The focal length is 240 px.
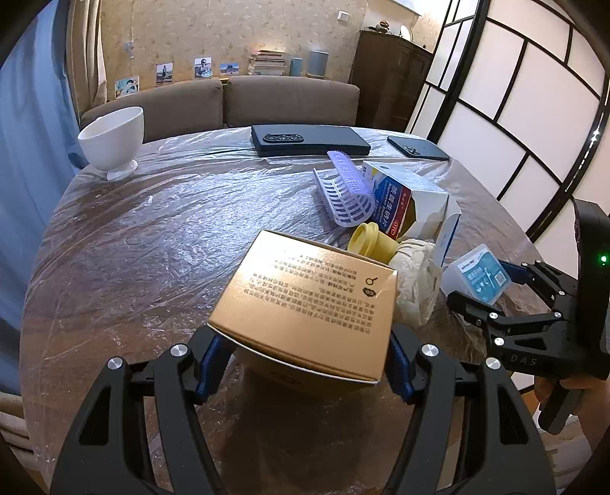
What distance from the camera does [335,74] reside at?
58.46 inches

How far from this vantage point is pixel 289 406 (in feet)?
0.358

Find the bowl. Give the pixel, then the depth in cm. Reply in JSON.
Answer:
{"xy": [114, 141], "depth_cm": 16.1}

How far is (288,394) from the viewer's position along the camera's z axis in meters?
0.113

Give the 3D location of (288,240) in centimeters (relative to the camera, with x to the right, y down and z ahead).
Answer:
(-0.6, -0.3, 9.0)

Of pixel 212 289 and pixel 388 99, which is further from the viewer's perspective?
pixel 388 99

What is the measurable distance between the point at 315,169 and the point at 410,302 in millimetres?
185

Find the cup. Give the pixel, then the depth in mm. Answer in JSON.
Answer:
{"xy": [372, 240], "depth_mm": 154}

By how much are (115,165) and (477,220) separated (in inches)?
18.25

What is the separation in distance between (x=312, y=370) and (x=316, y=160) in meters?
0.252

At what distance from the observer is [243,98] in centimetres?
117.5

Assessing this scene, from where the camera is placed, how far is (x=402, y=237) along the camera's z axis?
0.168m

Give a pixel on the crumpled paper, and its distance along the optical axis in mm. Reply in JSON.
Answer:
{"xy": [416, 282], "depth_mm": 125}

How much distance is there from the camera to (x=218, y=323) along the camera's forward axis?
0.219ft

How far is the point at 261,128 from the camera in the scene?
0.280 meters

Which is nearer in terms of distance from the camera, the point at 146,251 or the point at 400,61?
the point at 146,251

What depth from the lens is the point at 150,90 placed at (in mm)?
908

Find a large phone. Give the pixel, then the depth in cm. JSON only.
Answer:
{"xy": [309, 139], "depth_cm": 27.6}

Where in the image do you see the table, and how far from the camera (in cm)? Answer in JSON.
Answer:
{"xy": [153, 229], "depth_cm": 17.0}

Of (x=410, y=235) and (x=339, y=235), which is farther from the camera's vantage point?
(x=339, y=235)

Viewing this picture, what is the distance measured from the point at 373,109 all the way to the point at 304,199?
1681 mm

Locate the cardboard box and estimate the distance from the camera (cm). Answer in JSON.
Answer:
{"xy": [305, 308], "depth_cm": 7.2}

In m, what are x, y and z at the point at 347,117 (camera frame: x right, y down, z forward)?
(0.317, -0.944, 1.489)
